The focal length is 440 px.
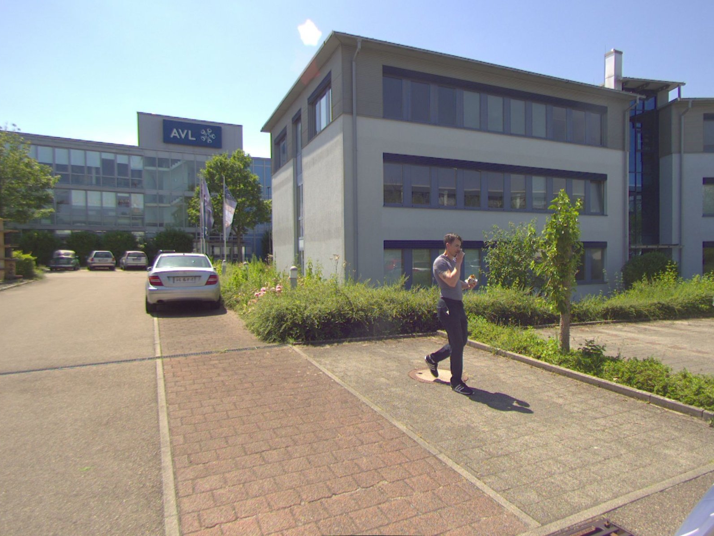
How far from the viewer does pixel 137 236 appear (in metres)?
44.5

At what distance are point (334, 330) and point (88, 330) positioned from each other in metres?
4.83

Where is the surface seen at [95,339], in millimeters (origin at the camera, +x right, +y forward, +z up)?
(-4412, 7676, -1158)

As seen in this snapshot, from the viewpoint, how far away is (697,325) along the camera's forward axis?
10.1 meters

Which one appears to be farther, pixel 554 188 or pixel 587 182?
pixel 554 188

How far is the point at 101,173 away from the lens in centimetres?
4277

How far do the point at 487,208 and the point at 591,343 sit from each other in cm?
1145

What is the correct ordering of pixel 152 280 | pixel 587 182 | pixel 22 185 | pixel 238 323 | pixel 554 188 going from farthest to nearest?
pixel 22 185 → pixel 554 188 → pixel 587 182 → pixel 152 280 → pixel 238 323

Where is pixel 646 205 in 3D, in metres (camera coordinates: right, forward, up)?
(16.03, 23.86, 3.34)

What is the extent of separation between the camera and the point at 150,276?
1072 cm

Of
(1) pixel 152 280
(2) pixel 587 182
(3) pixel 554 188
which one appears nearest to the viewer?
(1) pixel 152 280

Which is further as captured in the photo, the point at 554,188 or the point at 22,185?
the point at 22,185

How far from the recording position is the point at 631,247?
21842 mm

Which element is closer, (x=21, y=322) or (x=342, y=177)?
(x=21, y=322)

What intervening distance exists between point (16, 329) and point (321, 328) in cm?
605

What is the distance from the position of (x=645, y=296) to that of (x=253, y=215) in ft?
109

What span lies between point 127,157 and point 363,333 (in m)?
43.8

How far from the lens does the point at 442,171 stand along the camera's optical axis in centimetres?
1785

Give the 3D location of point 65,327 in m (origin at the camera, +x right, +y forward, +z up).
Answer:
(-5.73, 8.97, -1.12)

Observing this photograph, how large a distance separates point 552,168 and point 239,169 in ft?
92.1

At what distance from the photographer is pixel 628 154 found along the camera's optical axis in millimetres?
21498

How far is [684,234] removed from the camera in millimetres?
22213

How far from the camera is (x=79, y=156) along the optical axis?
4195 centimetres
